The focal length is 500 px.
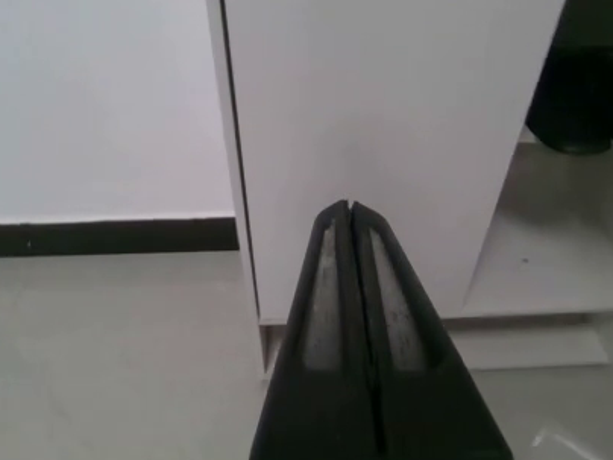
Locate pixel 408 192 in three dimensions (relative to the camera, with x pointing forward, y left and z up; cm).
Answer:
(46.1, -9.4, 3.5)

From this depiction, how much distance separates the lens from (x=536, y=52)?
1.237 ft

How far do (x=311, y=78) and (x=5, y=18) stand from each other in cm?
45.3

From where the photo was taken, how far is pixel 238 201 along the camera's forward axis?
441mm

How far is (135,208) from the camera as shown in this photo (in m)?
0.805

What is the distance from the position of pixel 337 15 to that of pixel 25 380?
0.651 meters

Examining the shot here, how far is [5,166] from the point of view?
744mm

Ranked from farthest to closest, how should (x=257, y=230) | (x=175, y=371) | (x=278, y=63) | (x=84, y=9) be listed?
1. (x=175, y=371)
2. (x=84, y=9)
3. (x=257, y=230)
4. (x=278, y=63)

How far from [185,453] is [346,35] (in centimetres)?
52.8

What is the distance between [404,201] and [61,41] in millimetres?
472

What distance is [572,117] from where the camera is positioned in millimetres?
511

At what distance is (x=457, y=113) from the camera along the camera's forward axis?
408 mm

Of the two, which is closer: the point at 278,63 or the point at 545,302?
the point at 278,63

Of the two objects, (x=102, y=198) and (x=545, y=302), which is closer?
(x=545, y=302)

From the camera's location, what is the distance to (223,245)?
2.793 feet

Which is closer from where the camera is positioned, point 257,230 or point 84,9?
point 257,230

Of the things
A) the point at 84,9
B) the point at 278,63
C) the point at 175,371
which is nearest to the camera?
the point at 278,63

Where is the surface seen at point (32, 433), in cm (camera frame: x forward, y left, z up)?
(64.1, 35.6, -26.4)

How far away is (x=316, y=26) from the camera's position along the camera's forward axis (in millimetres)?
349

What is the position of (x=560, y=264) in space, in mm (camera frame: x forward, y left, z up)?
(661, -339, -47)

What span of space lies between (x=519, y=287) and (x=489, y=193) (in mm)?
221

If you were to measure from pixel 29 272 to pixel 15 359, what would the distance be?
0.168m

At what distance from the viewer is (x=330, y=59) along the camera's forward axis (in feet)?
1.203
